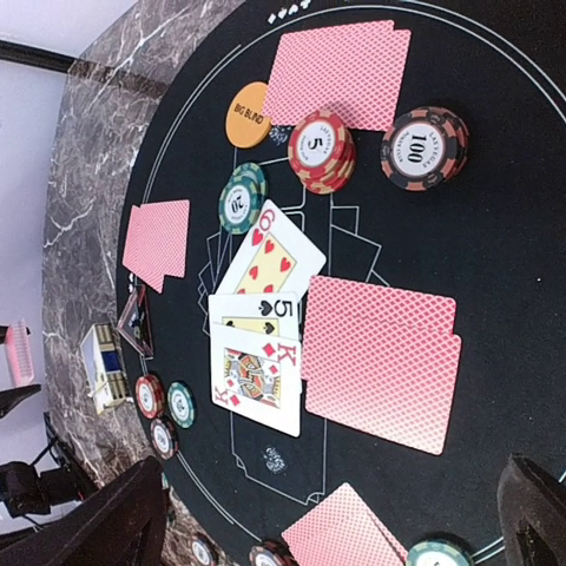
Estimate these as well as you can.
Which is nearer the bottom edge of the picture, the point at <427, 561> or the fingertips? The point at <427, 561>
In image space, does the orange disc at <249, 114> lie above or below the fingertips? Above
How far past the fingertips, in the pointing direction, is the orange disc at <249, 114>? About 22.4 centimeters
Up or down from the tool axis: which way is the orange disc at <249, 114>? Up
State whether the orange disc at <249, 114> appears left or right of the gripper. Left
